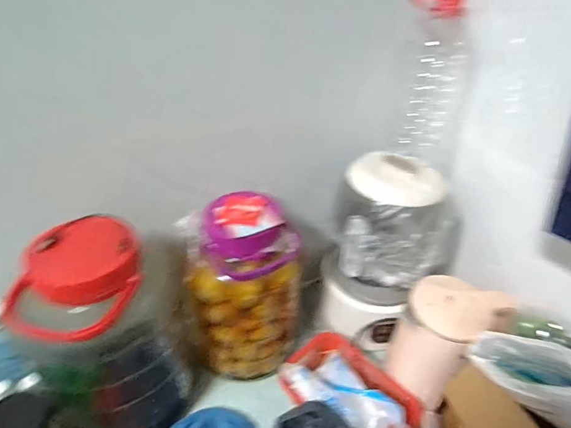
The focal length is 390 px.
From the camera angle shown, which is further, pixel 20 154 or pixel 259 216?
pixel 20 154

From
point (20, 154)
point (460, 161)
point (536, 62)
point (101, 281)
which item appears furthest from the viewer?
point (20, 154)

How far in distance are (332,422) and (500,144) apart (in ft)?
1.726

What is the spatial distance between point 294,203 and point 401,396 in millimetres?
425

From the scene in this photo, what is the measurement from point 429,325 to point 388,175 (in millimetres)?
242

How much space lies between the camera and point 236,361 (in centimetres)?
71.5

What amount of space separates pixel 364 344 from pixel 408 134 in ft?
1.413

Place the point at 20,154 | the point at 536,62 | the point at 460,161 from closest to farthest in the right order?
the point at 536,62 → the point at 460,161 → the point at 20,154

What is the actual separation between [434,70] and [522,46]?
0.468 ft

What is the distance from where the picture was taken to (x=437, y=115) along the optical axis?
70.6 centimetres

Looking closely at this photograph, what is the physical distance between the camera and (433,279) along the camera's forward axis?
64.4 centimetres

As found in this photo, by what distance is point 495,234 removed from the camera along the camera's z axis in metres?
0.683

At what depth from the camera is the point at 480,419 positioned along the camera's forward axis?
0.521 m

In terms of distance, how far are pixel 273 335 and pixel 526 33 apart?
2.097ft

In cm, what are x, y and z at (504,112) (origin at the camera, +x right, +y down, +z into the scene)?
(36.6, -17.0, 62.9)

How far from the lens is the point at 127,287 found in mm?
531

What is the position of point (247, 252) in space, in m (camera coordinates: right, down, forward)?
(-0.055, 0.057, 0.590)

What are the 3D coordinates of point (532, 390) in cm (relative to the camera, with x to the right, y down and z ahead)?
(29.1, 20.8, 44.0)

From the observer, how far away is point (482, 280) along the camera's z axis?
27.69 inches

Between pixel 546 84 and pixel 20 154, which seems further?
pixel 20 154

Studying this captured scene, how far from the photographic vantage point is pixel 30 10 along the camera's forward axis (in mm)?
500

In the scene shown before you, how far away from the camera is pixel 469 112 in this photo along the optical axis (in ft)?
2.193
